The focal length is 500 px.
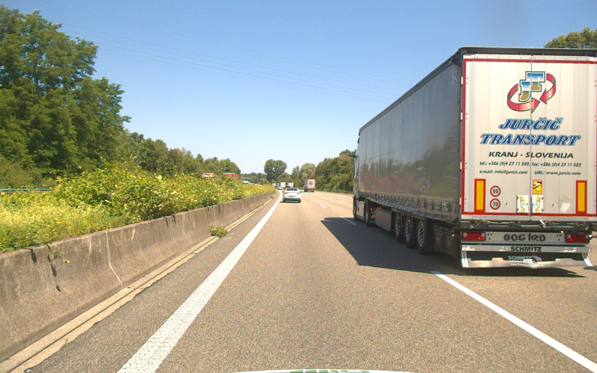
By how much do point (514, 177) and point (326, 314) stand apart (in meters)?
3.74

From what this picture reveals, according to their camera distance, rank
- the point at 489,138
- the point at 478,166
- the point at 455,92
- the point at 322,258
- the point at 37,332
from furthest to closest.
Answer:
the point at 322,258, the point at 455,92, the point at 478,166, the point at 489,138, the point at 37,332

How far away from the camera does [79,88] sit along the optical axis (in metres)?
57.4

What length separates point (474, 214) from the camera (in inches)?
324

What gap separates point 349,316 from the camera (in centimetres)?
596

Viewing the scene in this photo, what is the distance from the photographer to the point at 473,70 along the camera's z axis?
8.25 m

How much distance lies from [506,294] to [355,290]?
2.16 meters

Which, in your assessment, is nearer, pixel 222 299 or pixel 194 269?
pixel 222 299

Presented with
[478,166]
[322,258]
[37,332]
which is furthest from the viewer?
[322,258]

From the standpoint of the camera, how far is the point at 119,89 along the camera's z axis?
68102mm

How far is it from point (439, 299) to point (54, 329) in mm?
4760

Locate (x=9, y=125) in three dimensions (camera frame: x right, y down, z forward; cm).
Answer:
(-3035, -570, 5185)

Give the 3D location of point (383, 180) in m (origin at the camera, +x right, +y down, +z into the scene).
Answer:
(2.64, -0.10, 16.61)

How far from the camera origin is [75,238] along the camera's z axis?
6.30m

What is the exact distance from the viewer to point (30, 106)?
53.4 metres

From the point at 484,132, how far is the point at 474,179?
793mm

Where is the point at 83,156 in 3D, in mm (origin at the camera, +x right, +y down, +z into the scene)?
(-28283, -3347, 64654)

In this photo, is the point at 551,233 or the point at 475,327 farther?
the point at 551,233

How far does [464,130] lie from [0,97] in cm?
5400

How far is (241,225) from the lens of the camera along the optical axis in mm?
19324

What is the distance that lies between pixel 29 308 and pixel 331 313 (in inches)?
129

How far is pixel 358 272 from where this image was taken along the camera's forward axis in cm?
901

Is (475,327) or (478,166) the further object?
(478,166)
